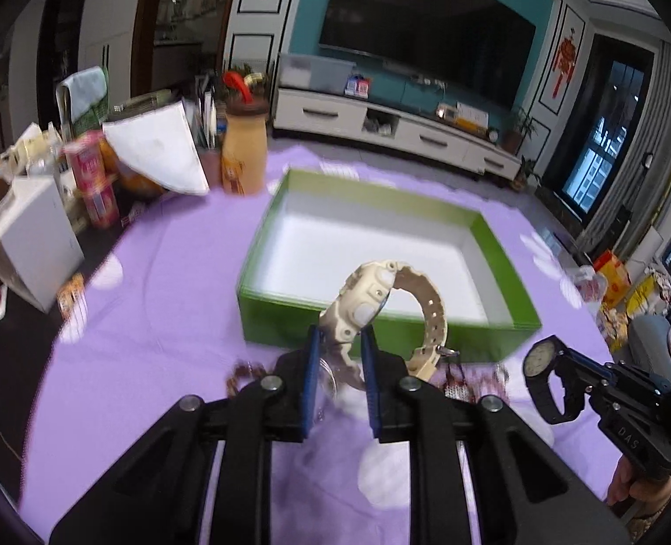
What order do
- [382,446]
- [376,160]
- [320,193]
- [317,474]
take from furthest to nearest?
[376,160] > [320,193] > [382,446] > [317,474]

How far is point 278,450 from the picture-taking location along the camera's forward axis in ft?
0.548

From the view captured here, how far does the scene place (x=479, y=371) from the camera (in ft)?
0.807

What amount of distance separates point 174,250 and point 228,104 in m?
0.207

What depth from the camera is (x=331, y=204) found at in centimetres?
35.0

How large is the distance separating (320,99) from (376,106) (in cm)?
37.7

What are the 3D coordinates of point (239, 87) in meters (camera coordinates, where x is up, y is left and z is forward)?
(0.253, 0.134, 0.290)

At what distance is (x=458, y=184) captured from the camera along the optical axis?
1.809 metres

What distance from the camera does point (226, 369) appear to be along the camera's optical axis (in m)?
0.202

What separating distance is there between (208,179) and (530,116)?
272.8 cm

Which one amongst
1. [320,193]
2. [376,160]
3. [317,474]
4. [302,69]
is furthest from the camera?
[376,160]

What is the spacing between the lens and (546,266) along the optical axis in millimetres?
435

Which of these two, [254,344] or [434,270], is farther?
[434,270]

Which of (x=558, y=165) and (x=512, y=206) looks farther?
(x=558, y=165)

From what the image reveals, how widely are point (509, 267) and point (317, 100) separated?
1686 mm

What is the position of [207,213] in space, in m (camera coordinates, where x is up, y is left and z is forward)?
(0.079, 0.175, 0.333)

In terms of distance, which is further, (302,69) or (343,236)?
(302,69)

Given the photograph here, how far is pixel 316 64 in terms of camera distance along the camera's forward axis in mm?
1338

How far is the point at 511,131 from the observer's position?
70.38 inches

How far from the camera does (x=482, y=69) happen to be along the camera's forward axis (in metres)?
1.445

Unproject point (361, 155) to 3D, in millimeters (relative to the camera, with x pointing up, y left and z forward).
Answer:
(816, -180, 1754)

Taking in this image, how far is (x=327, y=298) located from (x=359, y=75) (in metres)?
1.895

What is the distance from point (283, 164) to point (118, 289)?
365mm
